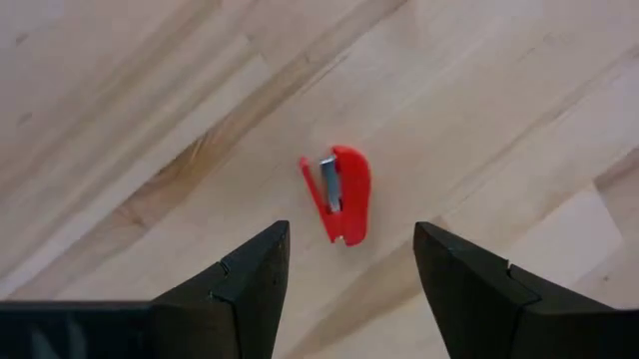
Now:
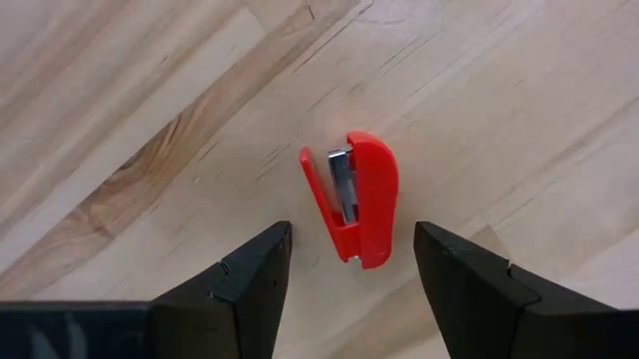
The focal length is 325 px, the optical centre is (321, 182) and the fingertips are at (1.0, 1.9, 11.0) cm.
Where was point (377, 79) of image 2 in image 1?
[357, 104]
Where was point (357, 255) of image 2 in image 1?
[342, 236]
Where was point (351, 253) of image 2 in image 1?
[338, 234]
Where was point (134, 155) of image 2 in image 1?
[169, 163]
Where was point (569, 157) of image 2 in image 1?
[499, 160]
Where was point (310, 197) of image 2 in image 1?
[306, 192]
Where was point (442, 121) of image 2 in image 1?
[405, 134]
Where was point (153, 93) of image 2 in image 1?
[186, 116]
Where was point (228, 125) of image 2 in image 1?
[244, 139]
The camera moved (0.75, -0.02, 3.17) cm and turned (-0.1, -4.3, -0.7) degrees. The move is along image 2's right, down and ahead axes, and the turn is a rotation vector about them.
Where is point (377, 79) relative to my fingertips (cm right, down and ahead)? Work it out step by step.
Match in image 1: (357, 104)
Lens distortion: small
Without the rotation = (357, 104) rotated by (0.1, 4.3, 0.7) degrees = (383, 103)
Disparity in y = 103 - 79 = 24 px
Pixels from centre = 103 - 182 = -79 px
Depth = (focal length * move down - pixels from centre * move ahead) / disparity = (325 * (-0.02) - (-79) * 3.17) / 24 = (-6.5 - (-250.43)) / 24 = 243.93 / 24 = 10.2 cm
Right of the camera = (x - centre x) * depth / focal length = (377 - 321) * 10.2 / 325 = 1.8 cm
Down from the camera = (y - centre y) * depth / focal length = (79 - 182) * 10.2 / 325 = -3.2 cm
Offset = (right, down, depth) - fingertips = (1.8, -3.2, 10.2) - (1.0, 1.9, 11.0) = (0.8, -5.1, -0.8) cm
Would the fingertips close on that exact spot? no
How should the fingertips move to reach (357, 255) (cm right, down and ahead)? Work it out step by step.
Match in image 1: (342, 236)
Lens distortion: small
Without the rotation = (342, 236) rotated by (0.1, 4.3, 0.7) degrees = (366, 236)
Disparity in y = 236 - 255 = -19 px
Pixels from centre = 236 - 182 = 54 px
Depth = (focal length * move down - pixels from centre * move ahead) / disparity = (325 * (-0.02) - 54 * 3.17) / (-19) = (-6.5 - 171.18) / (-19) = -177.68 / (-19) = 9.4 cm
Right of the camera = (x - centre x) * depth / focal length = (357 - 321) * 9.4 / 325 = 1.0 cm
Down from the camera = (y - centre y) * depth / focal length = (255 - 182) * 9.4 / 325 = 2.1 cm
Offset = (right, down, depth) - fingertips = (1.0, 2.1, 9.4) - (1.0, 1.9, 11.0) = (0.0, 0.2, -1.6) cm
Would the fingertips close on that exact spot? yes
